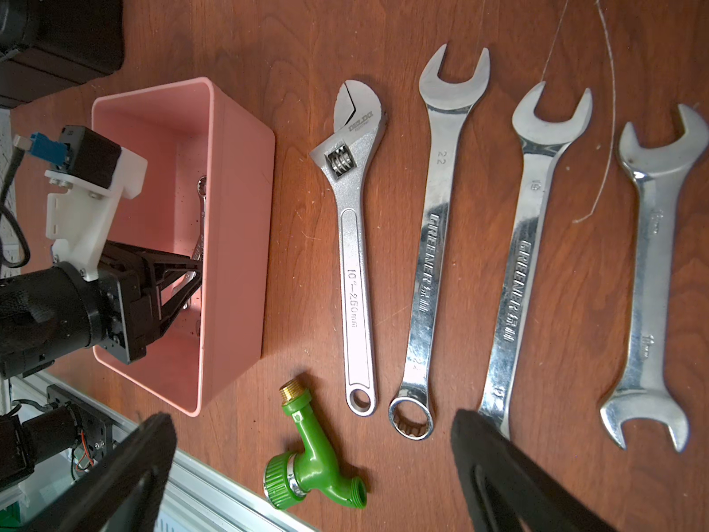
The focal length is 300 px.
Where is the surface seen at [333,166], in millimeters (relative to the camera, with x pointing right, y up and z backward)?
(-18, 73, -231)

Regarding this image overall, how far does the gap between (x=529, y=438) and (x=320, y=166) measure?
22.7cm

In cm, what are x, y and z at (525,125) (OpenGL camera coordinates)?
(10.0, 7.8, -19.0)

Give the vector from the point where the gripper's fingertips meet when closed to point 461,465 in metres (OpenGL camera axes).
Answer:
(0.045, -0.010, -0.007)

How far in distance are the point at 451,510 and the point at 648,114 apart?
26.3cm

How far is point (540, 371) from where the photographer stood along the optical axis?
0.204 meters

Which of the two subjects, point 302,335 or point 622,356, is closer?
point 622,356

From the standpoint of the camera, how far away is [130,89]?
33.5 cm

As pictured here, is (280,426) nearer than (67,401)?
Yes

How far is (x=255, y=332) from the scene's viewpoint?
26.9cm

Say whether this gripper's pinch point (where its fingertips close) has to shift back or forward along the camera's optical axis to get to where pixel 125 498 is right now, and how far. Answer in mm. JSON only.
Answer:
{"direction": "back", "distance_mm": 32}

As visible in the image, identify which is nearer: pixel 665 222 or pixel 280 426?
pixel 665 222

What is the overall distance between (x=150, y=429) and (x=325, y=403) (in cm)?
20.4

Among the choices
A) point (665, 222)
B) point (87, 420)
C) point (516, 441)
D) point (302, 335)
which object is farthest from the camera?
point (87, 420)

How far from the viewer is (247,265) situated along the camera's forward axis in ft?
0.794

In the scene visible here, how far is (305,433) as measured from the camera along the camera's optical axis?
25.1 centimetres

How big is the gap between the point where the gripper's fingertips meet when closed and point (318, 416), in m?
0.192

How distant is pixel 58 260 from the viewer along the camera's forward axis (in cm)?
19.6

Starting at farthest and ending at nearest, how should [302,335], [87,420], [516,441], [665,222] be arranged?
[87,420]
[302,335]
[516,441]
[665,222]

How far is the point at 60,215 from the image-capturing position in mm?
184

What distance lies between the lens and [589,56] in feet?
0.596

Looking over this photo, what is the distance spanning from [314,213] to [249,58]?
155 mm

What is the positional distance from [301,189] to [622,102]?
0.680 feet

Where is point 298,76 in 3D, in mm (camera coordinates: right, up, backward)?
(-49, 152, -250)

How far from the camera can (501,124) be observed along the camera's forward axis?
19.9 cm

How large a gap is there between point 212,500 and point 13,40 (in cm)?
50.0

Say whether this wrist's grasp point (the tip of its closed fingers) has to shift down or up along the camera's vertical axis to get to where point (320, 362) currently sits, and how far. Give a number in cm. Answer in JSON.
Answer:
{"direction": "down", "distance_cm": 3.0}
